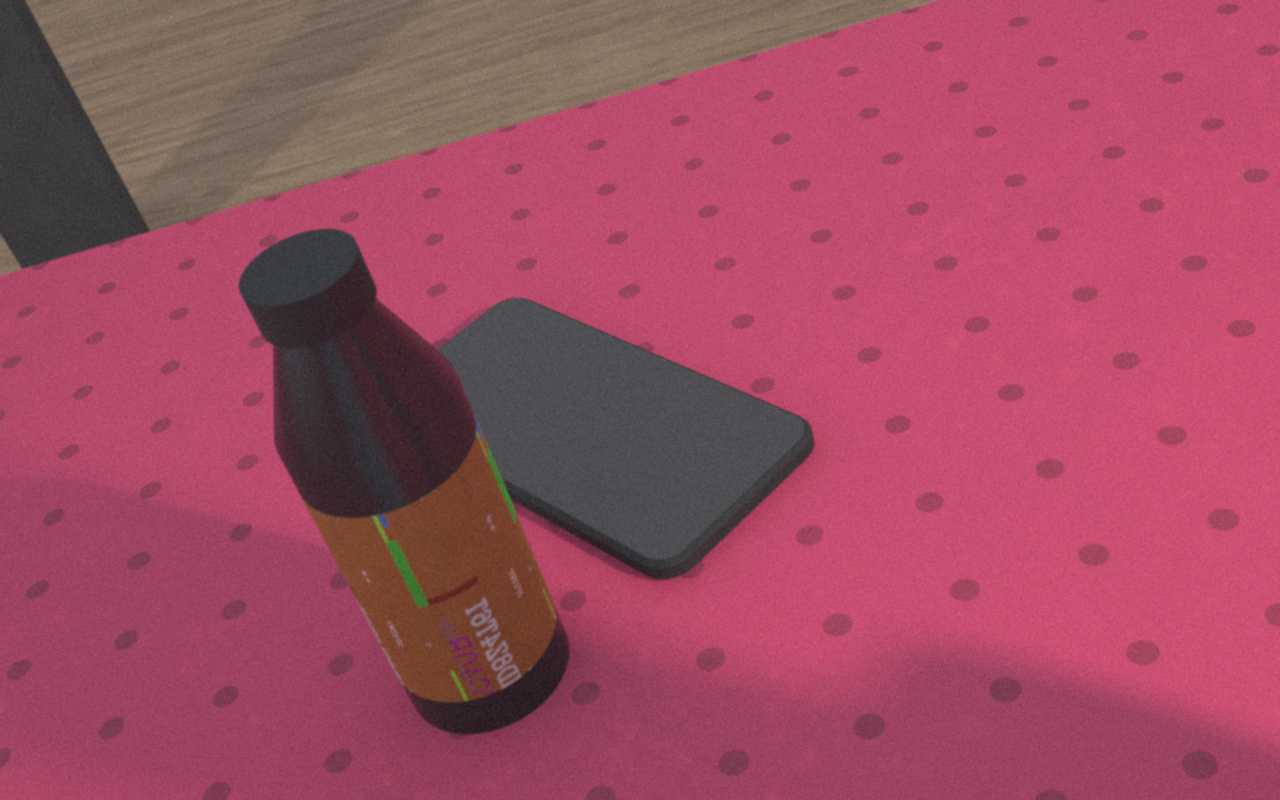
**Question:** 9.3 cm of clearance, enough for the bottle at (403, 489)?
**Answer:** yes

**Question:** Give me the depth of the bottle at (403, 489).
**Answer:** 39.7 cm

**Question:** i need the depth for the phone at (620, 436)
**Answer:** 52.6 cm

